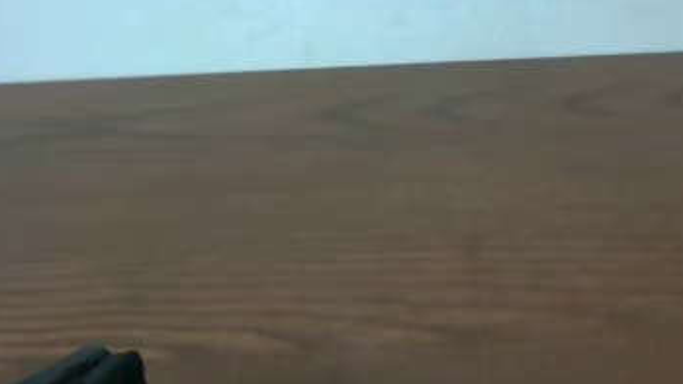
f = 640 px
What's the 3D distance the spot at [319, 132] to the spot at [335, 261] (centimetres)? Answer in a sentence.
It comes to 16.0 cm.
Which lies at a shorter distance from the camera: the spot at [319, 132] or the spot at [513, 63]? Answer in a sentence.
Pretty sure it's the spot at [319, 132].
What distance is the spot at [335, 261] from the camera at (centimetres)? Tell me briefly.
Estimated at 38.0 cm.
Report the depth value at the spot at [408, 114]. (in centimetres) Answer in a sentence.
I'd estimate 52.2 cm.
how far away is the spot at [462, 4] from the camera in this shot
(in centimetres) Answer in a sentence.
Its depth is about 57.7 cm.
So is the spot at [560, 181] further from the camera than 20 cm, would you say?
Yes.
